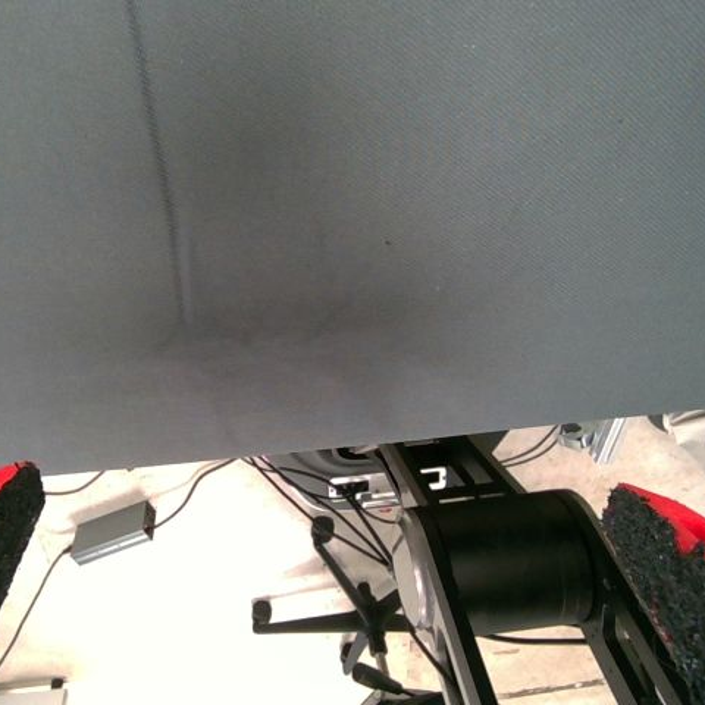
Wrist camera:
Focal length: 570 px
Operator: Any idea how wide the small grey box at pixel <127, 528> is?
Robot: From the image, the width of the small grey box at pixel <127, 528> is estimated at 3.9 in.
